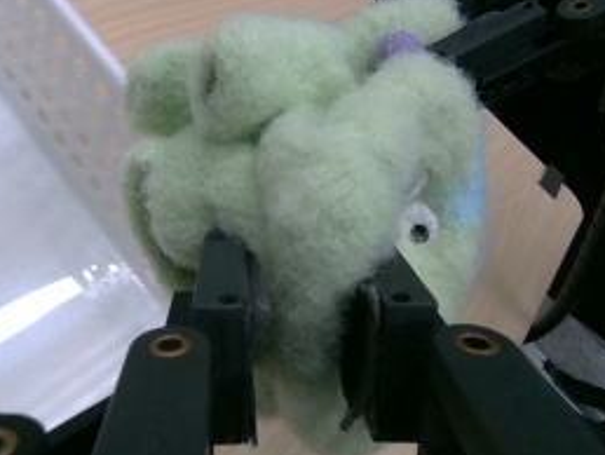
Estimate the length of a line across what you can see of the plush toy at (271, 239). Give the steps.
Real size ≈ 7.1 cm
Edges: (147, 256), (487, 211)
Apparent size = √((487 − 147)² + (256 − 211)²) = 343 px
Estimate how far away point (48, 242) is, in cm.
24.2
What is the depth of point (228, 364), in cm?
7.6
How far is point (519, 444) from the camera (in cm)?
5.1
